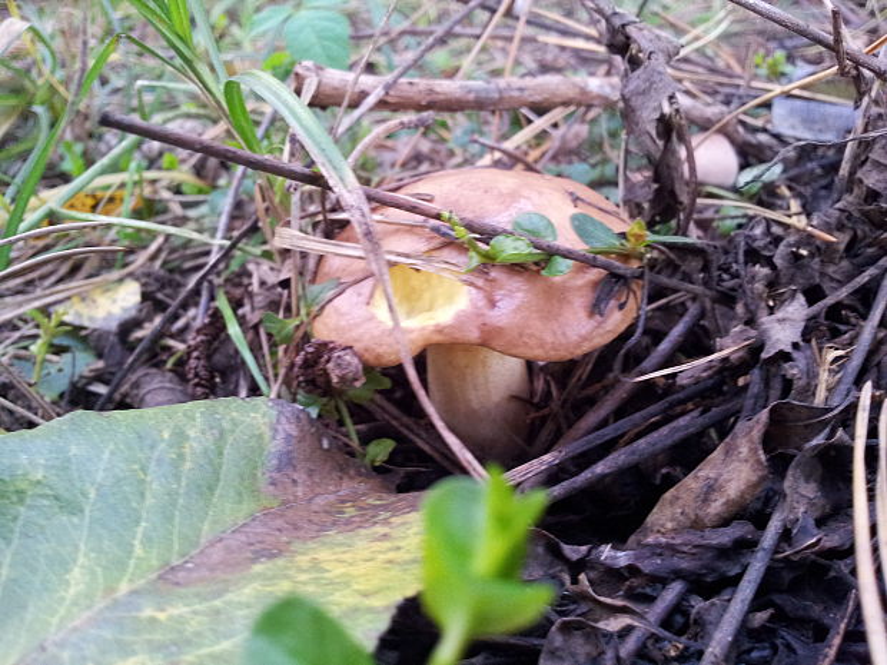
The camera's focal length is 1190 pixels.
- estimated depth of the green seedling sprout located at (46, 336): 32.1 cm
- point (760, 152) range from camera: 38.2 cm
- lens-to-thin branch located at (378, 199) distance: 26.7 cm
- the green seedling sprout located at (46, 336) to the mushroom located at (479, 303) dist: 13.2 cm
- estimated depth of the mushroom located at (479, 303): 25.6 cm
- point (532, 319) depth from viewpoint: 25.7 cm
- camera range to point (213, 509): 23.2 cm
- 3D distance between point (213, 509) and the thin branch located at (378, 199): 7.9 cm
